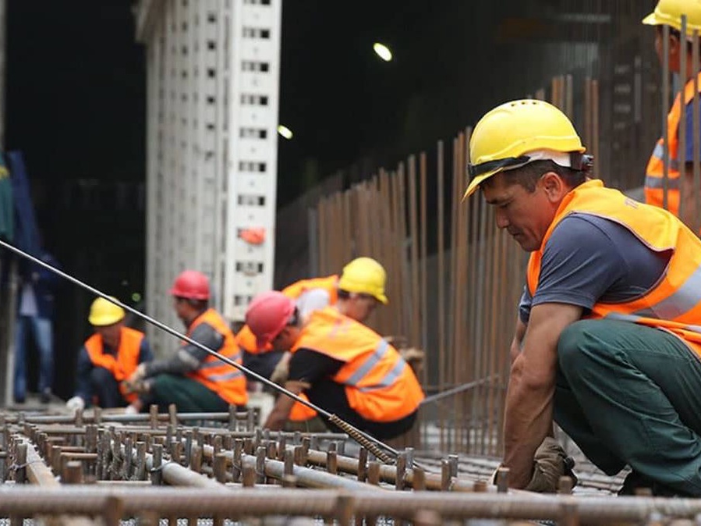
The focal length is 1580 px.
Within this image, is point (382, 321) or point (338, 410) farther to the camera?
point (382, 321)

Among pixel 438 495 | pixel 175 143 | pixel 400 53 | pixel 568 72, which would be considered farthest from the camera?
pixel 400 53

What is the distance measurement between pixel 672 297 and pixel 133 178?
2351cm

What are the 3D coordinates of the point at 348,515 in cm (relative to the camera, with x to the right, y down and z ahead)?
(0, 39, 247)

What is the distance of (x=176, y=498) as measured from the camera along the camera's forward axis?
2.48m

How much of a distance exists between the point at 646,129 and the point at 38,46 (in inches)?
640

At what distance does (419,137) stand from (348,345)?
31.0 feet

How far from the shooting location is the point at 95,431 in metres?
5.35

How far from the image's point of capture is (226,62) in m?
11.9

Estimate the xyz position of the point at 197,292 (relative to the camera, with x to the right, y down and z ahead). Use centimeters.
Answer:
(-106, 20, 1093)

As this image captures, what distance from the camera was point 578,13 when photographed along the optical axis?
1278cm

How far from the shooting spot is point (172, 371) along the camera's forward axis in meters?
9.98

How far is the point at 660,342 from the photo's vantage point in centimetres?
404

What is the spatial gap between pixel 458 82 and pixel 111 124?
11.7 m

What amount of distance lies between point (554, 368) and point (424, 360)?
19.7ft

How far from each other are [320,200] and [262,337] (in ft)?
17.2

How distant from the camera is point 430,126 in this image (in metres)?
17.1

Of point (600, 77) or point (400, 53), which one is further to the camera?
point (400, 53)

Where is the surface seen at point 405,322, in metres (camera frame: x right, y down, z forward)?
(0.37, 0.40, 10.54)

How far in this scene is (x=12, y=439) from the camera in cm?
481

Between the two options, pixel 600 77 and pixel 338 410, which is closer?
pixel 338 410

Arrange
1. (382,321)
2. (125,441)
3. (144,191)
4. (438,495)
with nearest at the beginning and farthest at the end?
(438,495)
(125,441)
(382,321)
(144,191)

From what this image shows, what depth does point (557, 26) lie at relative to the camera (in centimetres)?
1364
